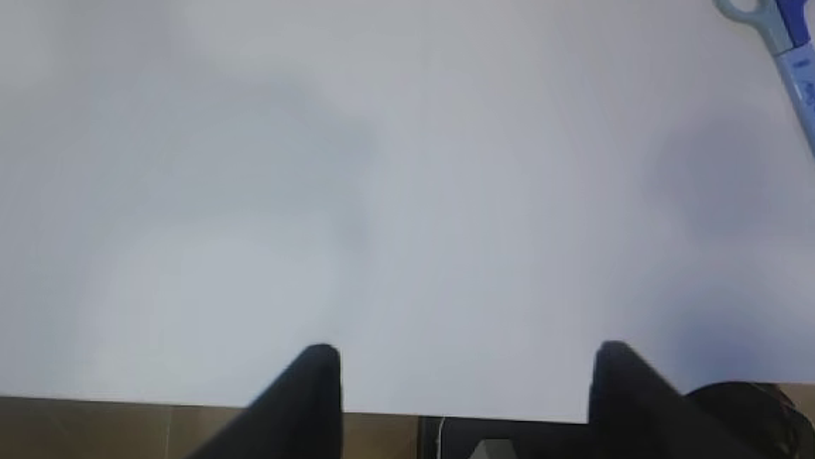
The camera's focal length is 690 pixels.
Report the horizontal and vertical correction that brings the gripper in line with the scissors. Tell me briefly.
Adjust 159mm to the right and 37mm up.

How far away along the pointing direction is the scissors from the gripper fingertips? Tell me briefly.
262mm more.

